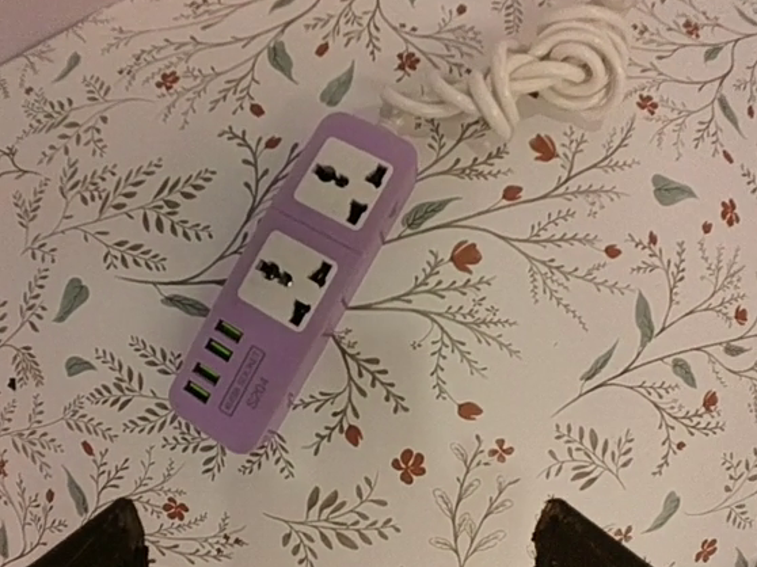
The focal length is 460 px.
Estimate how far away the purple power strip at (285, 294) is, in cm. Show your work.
Actual size ≈ 15.7 cm
Edge pixels: (207, 435), (379, 128)
Apparent size = √((379 - 207)² + (435 - 128)²) = 352 px
Depth = focal length × actual size / apparent size = 460 × 15.7 / 352 = 20.5 cm
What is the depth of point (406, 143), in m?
0.197
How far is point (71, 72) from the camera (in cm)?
26.1
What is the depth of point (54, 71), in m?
0.264
